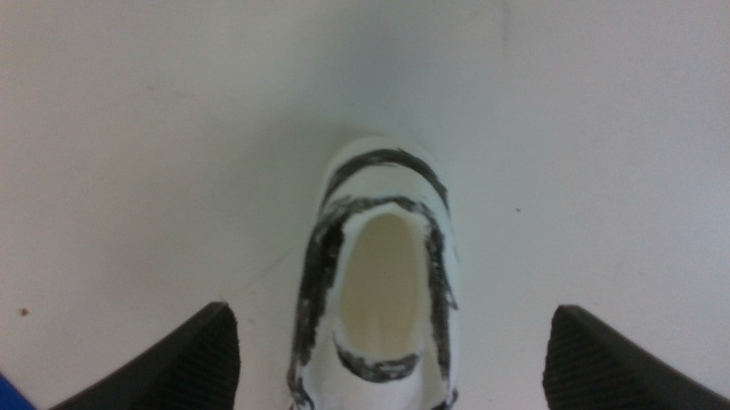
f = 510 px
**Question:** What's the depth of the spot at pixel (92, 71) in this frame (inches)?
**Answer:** 7.3 inches

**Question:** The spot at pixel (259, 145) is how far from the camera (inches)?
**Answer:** 7.4 inches

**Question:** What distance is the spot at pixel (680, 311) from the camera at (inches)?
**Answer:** 7.5 inches

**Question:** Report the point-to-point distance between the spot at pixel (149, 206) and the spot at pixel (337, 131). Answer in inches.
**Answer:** 2.9 inches

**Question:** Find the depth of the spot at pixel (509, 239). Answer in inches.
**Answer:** 7.5 inches

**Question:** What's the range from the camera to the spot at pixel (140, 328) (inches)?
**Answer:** 7.8 inches

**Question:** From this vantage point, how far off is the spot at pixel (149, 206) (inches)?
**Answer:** 7.6 inches

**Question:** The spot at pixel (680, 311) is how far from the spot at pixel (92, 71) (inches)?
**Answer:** 9.1 inches

